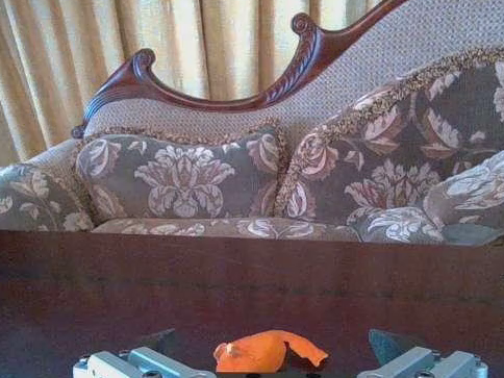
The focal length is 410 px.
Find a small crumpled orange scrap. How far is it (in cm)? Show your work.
Position in the image: (268, 351)
Edges: (213, 351), (324, 351)
Apparent size = 324 - 213 = 111 px
Real size ≈ 6.2 cm
Distance = focal length × real size / apparent size = 410 × 6.2 / 111 = 22.9 cm
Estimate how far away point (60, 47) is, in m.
1.992
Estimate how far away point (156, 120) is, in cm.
144.5
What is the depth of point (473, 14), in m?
1.179
